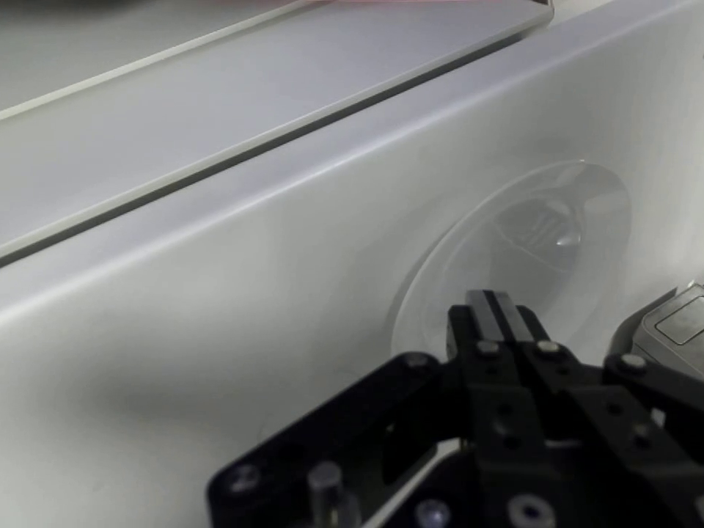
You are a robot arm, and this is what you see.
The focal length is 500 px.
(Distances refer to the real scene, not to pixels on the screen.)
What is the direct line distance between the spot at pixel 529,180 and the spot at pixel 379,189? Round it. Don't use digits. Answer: Nine centimetres
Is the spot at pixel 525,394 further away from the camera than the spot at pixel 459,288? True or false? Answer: False
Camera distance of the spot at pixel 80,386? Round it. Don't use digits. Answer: Twenty-three centimetres
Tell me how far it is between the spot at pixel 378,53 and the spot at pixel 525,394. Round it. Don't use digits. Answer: Twenty-six centimetres
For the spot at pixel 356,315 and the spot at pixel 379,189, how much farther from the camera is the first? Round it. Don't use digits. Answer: Four centimetres
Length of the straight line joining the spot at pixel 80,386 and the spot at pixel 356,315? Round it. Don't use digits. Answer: Thirteen centimetres
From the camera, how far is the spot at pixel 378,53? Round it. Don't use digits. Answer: Thirty-one centimetres
